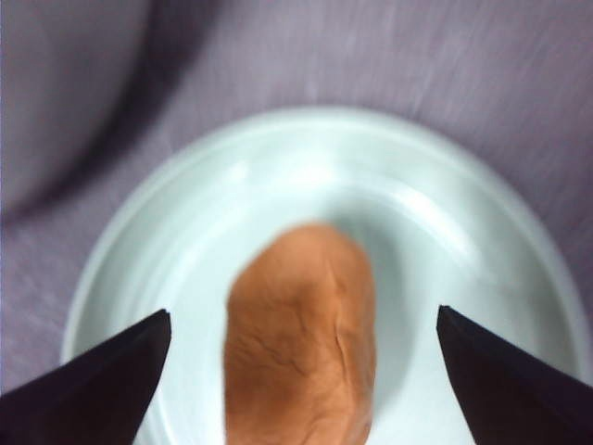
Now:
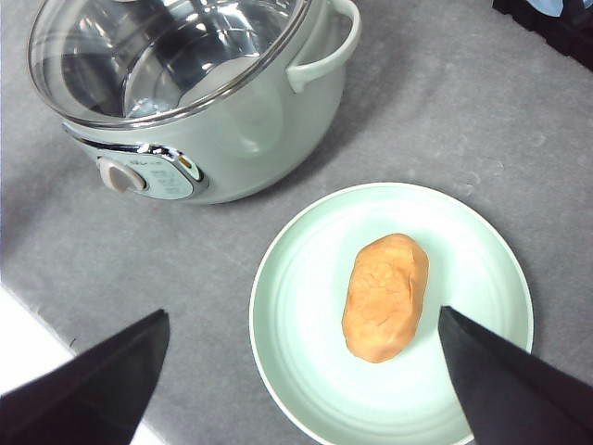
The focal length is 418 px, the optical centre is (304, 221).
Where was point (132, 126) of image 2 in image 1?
out of view
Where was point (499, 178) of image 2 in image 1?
[465, 61]
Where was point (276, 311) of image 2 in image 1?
hidden
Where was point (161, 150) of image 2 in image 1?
out of view
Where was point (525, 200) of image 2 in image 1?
[518, 92]
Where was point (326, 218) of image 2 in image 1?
[176, 208]
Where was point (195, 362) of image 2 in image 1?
out of view
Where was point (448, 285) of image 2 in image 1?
[416, 281]
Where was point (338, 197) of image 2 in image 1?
[185, 165]
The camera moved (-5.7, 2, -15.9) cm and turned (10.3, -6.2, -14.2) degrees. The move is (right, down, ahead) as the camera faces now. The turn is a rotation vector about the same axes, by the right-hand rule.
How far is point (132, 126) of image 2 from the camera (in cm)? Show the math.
In image 1: out of view, so can't triangulate
Depth by eye ≈ 28.6 cm
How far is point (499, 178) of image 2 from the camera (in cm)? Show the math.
In image 1: (465, 61)
Lens distortion: small
Without the rotation = (465, 61) rotated by (-10.3, 6.2, 14.2) degrees = (537, 185)
Shift in x = 537 − 499 = 38 px
Pixels from centre = 537 − 304 = 233 px
Depth = (focal length × move right − pixels from centre × move ahead) ÷ shift = (418 × (-5.7) − 233 × (-15.9)) ÷ 38 = (-2382.6 − (-3704.7)) ÷ 38 = 1322.1 ÷ 38 = 34.8 cm
